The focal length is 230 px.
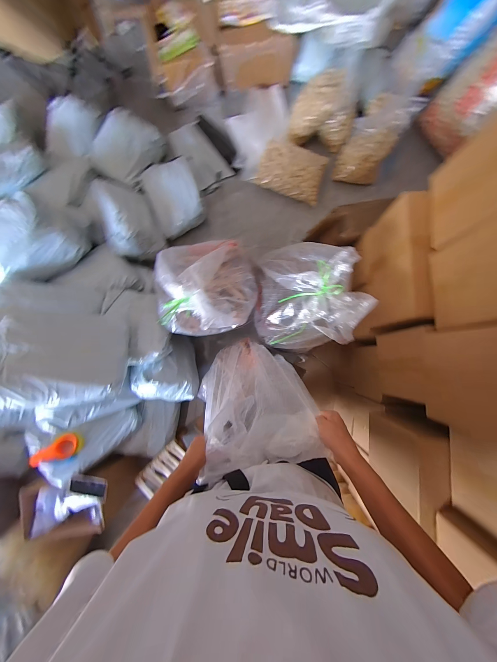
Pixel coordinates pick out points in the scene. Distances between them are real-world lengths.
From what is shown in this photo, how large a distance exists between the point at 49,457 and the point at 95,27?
184.5cm

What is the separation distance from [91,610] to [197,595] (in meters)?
0.086

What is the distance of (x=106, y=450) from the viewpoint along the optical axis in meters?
0.995

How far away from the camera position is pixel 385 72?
1.231 metres

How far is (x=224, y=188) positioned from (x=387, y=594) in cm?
155.2

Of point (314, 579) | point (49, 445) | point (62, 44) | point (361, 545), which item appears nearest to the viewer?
point (314, 579)

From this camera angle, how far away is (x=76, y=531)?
1.034 m

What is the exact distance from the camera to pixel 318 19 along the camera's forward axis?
952 mm

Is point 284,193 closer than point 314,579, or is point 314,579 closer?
point 314,579

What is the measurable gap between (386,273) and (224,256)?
0.513 meters

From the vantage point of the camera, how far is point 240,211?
54.48 inches

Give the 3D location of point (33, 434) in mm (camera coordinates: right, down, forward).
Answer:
(-867, 417, 925)

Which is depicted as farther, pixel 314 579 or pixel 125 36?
pixel 125 36

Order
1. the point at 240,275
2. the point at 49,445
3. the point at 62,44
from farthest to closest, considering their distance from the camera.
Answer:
the point at 62,44
the point at 49,445
the point at 240,275

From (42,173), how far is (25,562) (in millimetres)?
1803

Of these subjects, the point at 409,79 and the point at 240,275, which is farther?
the point at 409,79

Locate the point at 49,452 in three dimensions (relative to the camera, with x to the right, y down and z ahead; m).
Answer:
(-0.780, 0.475, 0.901)

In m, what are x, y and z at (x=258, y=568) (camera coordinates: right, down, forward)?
(0.008, 0.192, 0.185)

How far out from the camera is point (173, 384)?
1.000m

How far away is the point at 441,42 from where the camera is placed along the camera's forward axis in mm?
1053

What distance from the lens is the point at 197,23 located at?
120.8cm

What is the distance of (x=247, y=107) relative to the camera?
139.0 cm

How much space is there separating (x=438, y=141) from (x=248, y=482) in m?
1.868
